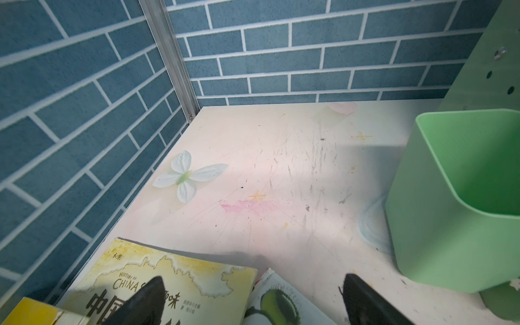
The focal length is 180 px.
[request] Is the straight-line distance between the gripper's fingertips and the cover at (284, 300) at most 0.05m? True or false?
[reply] False
[request] To move toward the yellow illustrated book at (208, 288), should the gripper go up or down in the image?
[reply] down
[request] Determine whether the gripper lies to the right or left of the yellow illustrated book at (208, 288) in image coordinates.
[reply] right
